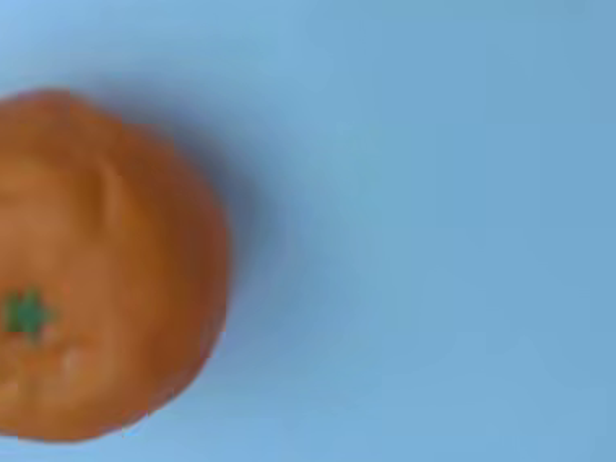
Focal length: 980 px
Seen from the camera, the surface at (168, 156) lies at a depth of 0.199 metres.
The distance between the camera and the surface at (51, 57) comes out to 0.223 metres.
As the crow flies, the surface at (447, 243) to the surface at (51, 57) is 0.101 metres.
The surface at (511, 59) has a depth from the camera of 0.219 metres.
Along the camera's viewing axis, the surface at (166, 409) is 0.245 metres out.
The segment joining the surface at (577, 422) and the surface at (464, 239) has a length of 0.054 metres.
The depth of the surface at (577, 422) is 0.243 metres.
Looking through the camera, the surface at (447, 243) is about 0.231 metres away.
